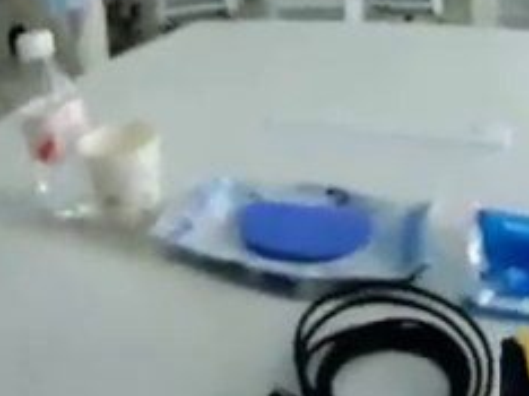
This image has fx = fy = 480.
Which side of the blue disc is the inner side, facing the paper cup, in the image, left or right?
Left.

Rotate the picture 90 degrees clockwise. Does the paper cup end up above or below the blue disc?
Above.

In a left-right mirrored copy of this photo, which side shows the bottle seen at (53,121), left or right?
Right.

